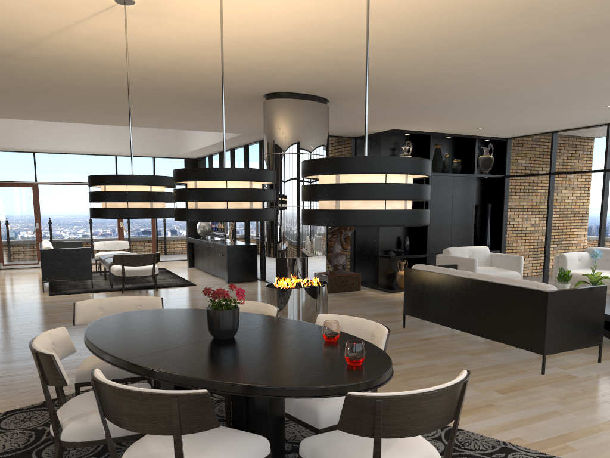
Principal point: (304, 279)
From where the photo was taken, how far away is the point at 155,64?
15.4 feet

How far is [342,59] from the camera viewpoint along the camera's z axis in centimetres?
451

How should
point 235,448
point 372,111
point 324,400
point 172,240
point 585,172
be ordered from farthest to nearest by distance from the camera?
point 172,240, point 585,172, point 372,111, point 324,400, point 235,448

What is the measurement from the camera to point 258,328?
10.3ft

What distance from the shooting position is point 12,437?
3391mm

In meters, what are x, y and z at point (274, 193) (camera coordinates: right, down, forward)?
(-0.16, -0.45, 2.75)

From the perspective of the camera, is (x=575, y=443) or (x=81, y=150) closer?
(x=575, y=443)

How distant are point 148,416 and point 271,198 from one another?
4.09 feet

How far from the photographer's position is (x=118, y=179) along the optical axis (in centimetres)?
311

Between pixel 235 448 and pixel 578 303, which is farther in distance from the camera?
pixel 578 303

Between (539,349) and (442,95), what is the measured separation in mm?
3048

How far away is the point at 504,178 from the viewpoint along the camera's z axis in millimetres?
9904

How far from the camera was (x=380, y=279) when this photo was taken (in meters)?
9.33

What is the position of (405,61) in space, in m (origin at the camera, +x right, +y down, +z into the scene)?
(0.88, -1.90, 4.59)

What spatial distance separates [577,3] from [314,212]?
2.50m

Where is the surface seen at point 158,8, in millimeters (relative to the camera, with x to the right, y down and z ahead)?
(-929, -1722, 3340)

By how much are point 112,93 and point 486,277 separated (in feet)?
14.9

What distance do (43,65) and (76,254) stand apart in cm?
504

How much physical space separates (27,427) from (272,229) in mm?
3340

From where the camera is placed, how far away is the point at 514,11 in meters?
3.40

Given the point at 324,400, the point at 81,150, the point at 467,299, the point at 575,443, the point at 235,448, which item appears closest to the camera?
the point at 235,448

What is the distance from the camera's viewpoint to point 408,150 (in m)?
9.26

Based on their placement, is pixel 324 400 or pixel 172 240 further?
pixel 172 240
